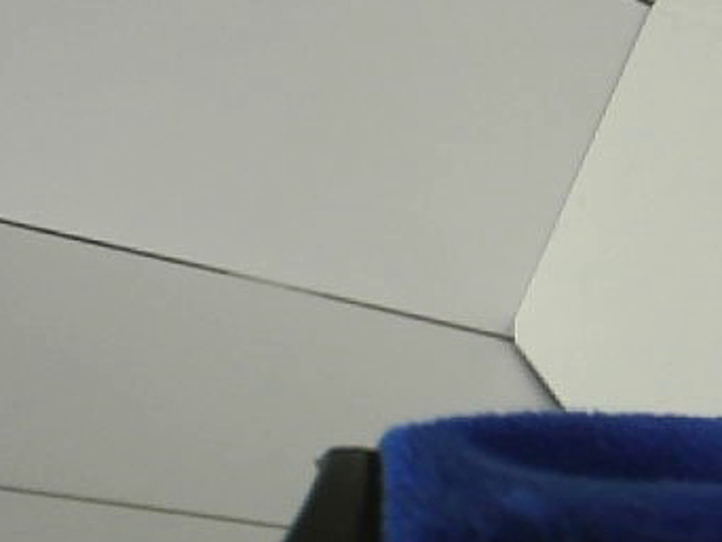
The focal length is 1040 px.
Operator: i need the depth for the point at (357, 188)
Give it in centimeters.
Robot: Approximately 114.7 centimetres.
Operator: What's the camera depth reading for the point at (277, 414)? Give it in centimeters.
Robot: Approximately 104.1 centimetres.
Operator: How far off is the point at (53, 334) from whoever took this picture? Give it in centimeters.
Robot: Approximately 100.9 centimetres.
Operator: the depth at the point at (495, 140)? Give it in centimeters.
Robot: Approximately 116.3 centimetres.
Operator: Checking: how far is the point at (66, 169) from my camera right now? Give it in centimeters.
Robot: Approximately 105.8 centimetres.
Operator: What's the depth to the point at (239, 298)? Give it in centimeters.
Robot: Approximately 114.7 centimetres.
